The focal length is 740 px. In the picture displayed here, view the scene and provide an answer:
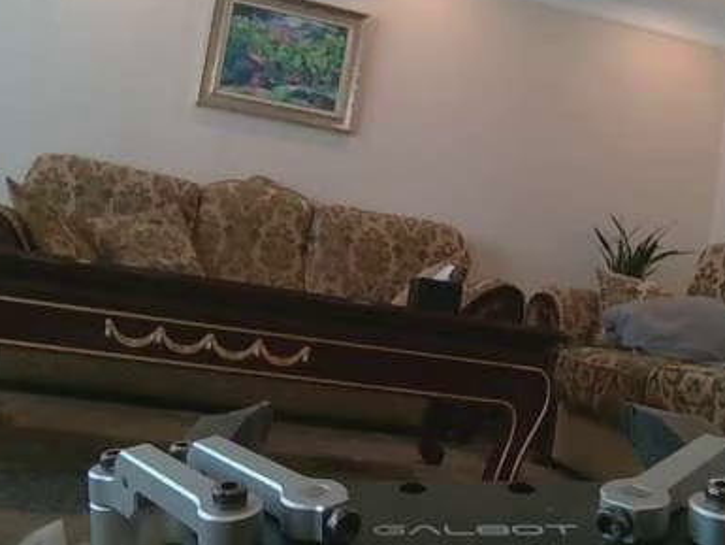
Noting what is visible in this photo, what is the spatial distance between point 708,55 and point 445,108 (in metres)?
1.753

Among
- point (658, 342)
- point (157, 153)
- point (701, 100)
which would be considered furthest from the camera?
point (701, 100)

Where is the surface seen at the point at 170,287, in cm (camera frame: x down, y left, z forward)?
(3.3, 42.9, 170.0)

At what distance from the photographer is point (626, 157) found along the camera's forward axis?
13.921 feet

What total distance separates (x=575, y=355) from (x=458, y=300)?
0.743 m

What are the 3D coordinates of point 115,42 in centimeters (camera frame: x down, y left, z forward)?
(-117.1, 124.9, 380.5)

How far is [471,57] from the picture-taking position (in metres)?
4.109

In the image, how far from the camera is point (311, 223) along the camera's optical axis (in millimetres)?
3683

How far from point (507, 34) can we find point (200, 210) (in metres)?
2.000

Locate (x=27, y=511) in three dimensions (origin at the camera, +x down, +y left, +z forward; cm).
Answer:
(48.5, 67.7, 155.6)

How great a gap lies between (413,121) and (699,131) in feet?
5.884

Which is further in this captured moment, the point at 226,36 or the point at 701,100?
the point at 701,100

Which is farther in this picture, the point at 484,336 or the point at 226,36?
the point at 226,36

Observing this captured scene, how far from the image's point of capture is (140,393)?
113.65 inches

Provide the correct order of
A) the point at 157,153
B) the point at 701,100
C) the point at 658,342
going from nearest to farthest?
the point at 658,342 → the point at 157,153 → the point at 701,100

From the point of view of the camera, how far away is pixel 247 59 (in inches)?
153.76

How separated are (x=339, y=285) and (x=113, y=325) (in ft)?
6.064

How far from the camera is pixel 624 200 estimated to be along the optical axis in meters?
4.235

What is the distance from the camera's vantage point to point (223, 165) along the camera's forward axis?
152.71 inches

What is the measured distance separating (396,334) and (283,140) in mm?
2355

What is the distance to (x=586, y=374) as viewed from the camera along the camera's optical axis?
2.418 metres

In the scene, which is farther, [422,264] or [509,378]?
[422,264]

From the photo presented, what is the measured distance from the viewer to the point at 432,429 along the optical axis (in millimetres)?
2612
